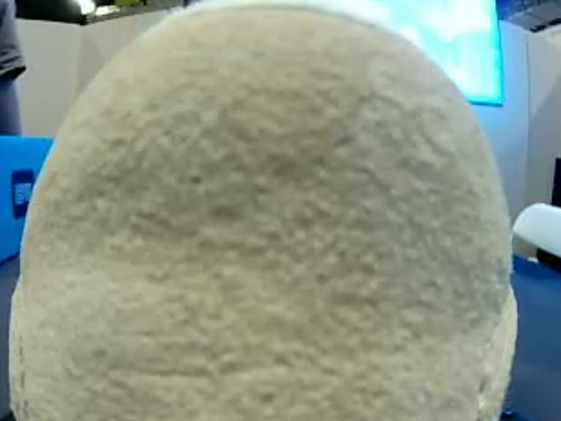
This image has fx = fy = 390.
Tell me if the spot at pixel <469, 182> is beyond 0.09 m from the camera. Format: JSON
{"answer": false}
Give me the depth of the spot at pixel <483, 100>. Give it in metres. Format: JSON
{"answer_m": 1.55}
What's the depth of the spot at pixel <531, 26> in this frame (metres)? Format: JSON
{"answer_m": 3.05}
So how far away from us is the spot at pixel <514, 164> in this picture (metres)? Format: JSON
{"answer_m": 2.16}
